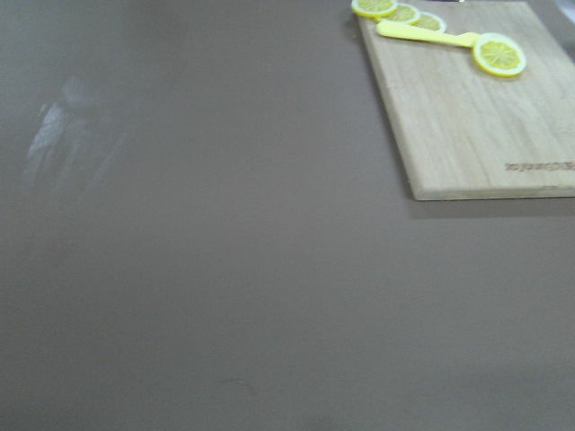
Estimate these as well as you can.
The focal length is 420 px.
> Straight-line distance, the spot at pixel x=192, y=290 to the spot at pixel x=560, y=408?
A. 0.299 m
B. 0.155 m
A
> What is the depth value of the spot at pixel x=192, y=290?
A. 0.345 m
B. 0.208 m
A
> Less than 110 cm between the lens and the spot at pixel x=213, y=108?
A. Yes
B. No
A
